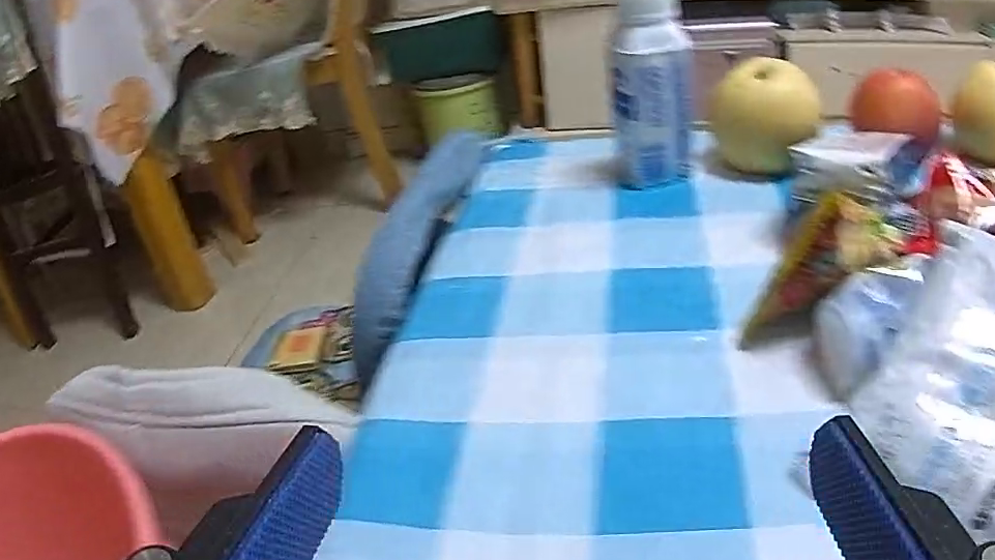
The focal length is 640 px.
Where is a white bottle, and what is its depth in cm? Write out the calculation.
Pixel: (651, 83)
Endpoints: (612, 86), (693, 84)
Size in pixels = sqrt((693 - 612)**2 + (86 - 84)**2) = 81 px
True size ~ 5.3 cm
Distance = focal length * true size / size in pixels = 640 * 5.3 / 81 = 41.9 cm
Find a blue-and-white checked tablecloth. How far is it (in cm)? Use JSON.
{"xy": [584, 336], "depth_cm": 30.4}
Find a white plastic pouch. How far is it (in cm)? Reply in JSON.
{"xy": [988, 367], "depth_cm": 19.6}
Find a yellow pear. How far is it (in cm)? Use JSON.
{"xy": [762, 100], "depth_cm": 40.2}
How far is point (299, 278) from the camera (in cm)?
128.2
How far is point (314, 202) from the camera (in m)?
1.593
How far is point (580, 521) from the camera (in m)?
0.212
